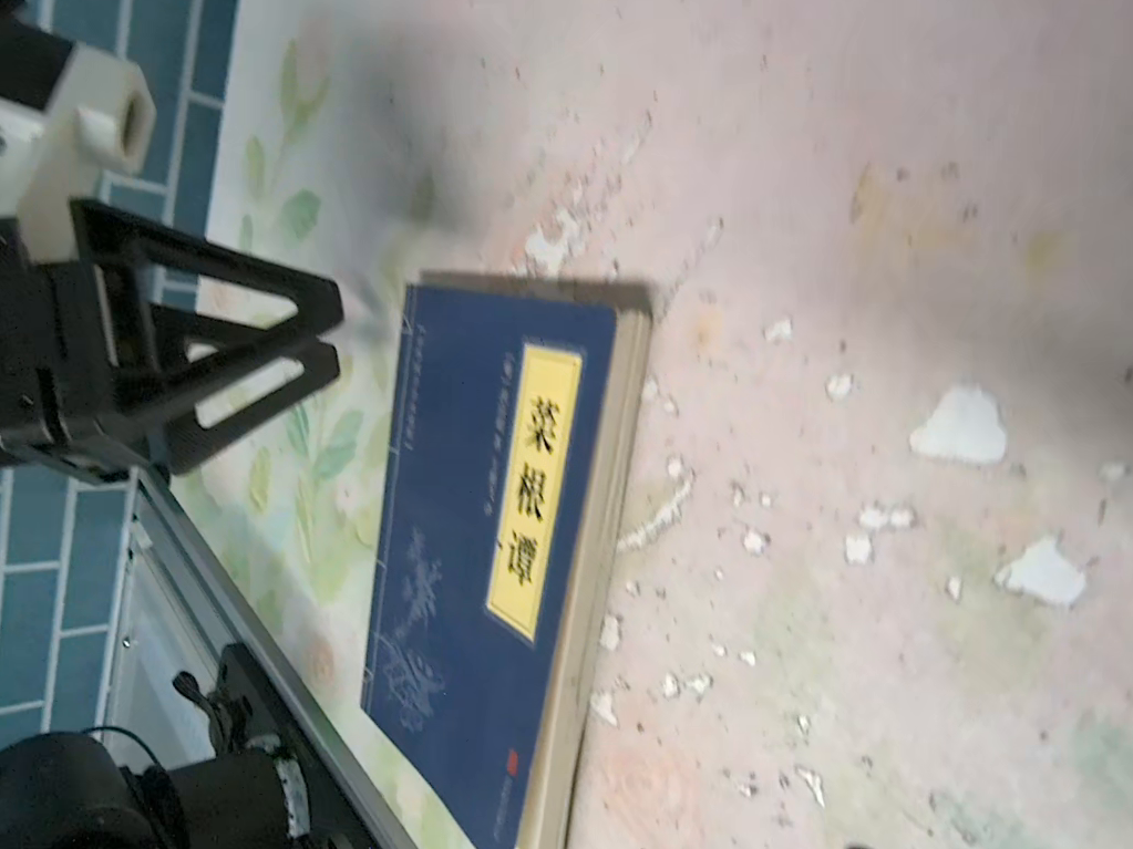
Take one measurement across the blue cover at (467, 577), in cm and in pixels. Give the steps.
Real size ≈ 18.3 cm
Edge pixels: (432, 787), (514, 297)
Size in pixels = √((514 − 432)² + (787 − 297)²) = 497 px
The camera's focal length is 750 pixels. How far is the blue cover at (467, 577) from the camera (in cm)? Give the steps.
Depth = focal length × real size / size in pixels = 750 × 18.3 / 497 = 27.6 cm
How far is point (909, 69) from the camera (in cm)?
18.7
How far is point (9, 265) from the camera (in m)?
0.206
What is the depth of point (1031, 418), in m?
0.170
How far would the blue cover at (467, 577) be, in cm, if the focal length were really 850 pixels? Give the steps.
Depth = focal length × real size / size in pixels = 850 × 18.3 / 497 = 31.3 cm
